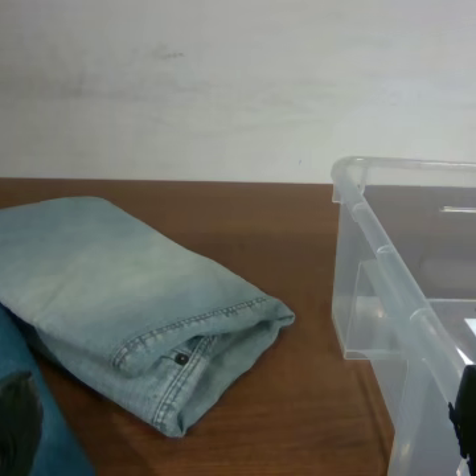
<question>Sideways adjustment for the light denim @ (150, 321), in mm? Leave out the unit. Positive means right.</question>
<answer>-69</answer>
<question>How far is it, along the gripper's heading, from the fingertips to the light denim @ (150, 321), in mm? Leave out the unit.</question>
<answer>165</answer>
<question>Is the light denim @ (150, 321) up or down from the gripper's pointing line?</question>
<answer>down</answer>
